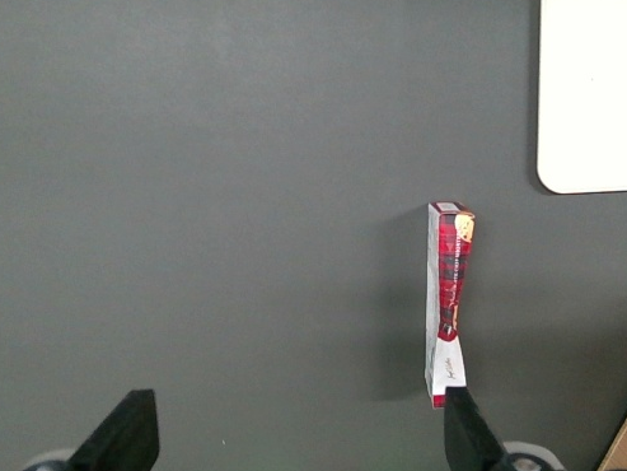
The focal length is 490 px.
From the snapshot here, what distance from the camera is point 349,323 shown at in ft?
2.119

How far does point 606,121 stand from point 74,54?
0.647m

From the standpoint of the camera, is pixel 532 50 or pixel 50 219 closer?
pixel 532 50

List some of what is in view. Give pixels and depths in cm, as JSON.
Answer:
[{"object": "red cookie box", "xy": [449, 303], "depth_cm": 54.0}]

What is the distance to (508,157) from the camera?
59.9 centimetres

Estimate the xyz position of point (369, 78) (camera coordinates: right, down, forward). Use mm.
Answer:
(67, -189, 589)

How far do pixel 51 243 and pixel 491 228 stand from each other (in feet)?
1.837

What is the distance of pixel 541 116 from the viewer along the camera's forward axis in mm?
587

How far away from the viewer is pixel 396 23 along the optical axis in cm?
57.7

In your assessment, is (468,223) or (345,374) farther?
(345,374)

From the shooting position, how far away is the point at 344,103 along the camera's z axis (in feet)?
1.952

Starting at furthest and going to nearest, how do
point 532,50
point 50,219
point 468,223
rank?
point 50,219
point 532,50
point 468,223

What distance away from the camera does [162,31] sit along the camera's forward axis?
1.925 feet

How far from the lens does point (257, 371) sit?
0.662m

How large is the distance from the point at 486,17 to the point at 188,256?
0.466 meters

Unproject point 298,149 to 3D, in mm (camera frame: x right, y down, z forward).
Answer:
(-18, -105, 607)

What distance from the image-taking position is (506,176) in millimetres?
603

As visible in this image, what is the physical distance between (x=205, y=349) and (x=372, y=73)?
1.351 ft
